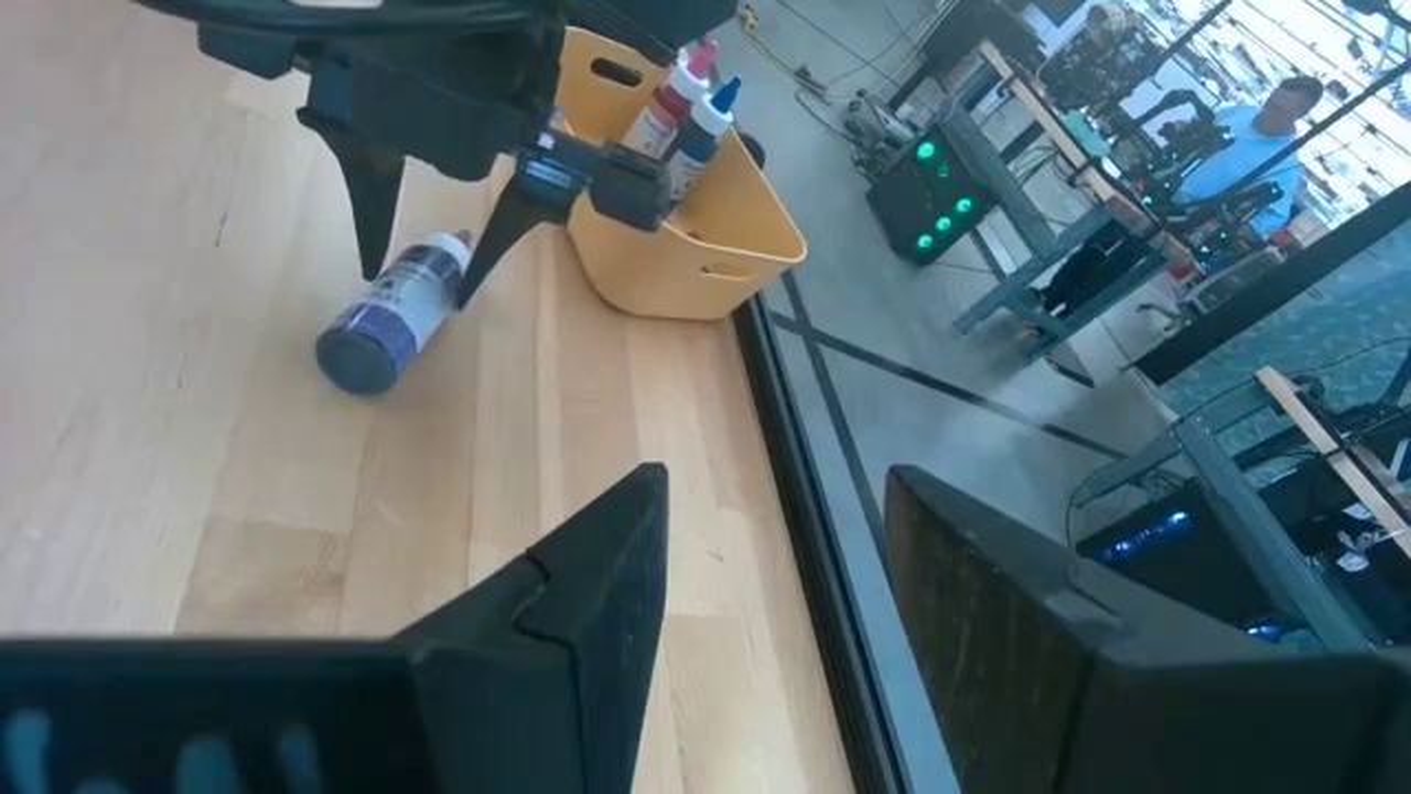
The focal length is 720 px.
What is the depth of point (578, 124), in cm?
51.9
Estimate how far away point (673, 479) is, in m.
0.39
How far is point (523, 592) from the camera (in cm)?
6.8
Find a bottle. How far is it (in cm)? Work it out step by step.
Location: (384, 327)
Edge pixels: (374, 283), (431, 335)
Size in pixels = √((431 − 374)² + (335 − 283)²) = 77 px
Physical size ≈ 3.1 cm
Distance from the camera = focal length × physical size / size in pixels = 720 × 3.1 / 77 = 29.0 cm
